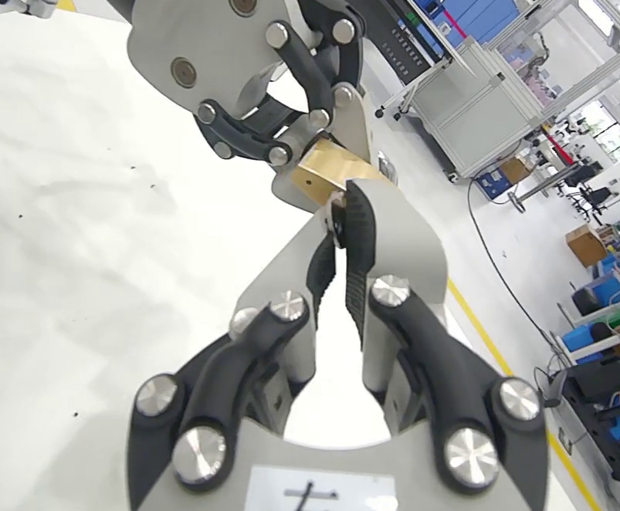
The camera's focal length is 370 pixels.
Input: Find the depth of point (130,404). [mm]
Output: 250 mm
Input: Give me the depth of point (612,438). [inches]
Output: 83.5 in
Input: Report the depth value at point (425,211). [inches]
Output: 99.9 in
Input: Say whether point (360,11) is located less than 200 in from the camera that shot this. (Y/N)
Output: Y
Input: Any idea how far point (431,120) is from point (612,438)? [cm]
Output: 267.2 cm
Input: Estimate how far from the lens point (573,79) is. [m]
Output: 2.688 m
